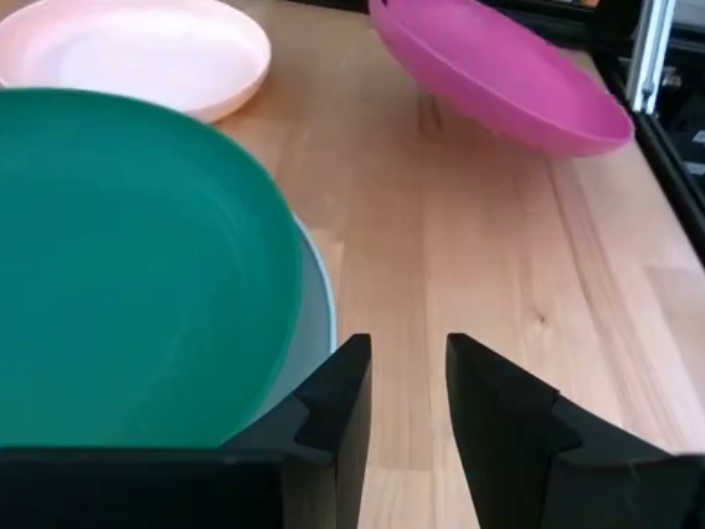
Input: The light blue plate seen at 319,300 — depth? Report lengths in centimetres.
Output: 21.8
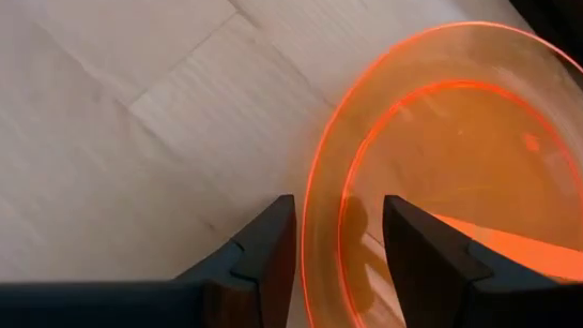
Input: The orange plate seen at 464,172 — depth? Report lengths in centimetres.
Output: 12.4
